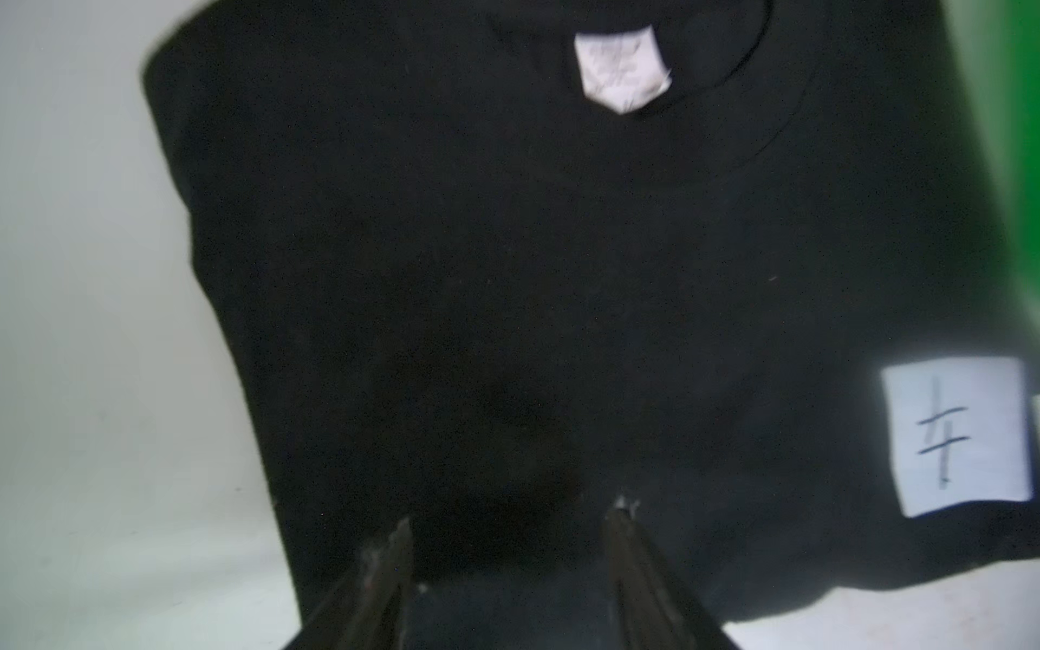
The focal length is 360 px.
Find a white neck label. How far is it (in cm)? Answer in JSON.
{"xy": [626, 79], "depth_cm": 13.1}
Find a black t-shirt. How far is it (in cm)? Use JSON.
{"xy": [546, 305], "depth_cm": 11.5}
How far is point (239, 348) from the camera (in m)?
0.109
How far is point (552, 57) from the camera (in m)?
0.129
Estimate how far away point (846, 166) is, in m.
0.136
